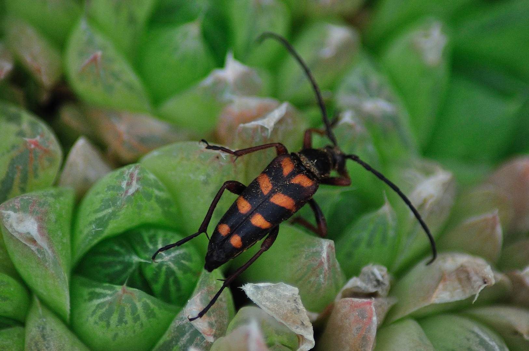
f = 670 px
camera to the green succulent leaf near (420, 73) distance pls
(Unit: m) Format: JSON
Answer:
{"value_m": 0.067}
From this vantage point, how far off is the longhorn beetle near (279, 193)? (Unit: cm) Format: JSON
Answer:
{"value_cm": 6.3}
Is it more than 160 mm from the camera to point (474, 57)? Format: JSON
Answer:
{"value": false}
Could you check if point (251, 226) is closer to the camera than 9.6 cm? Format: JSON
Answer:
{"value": true}
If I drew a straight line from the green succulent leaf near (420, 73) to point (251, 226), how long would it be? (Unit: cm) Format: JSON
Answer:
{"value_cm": 2.3}
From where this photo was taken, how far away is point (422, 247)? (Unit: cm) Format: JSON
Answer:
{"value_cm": 6.0}
